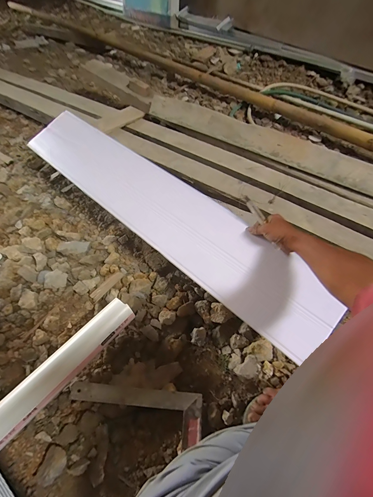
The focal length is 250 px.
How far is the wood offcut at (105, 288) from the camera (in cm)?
76.9
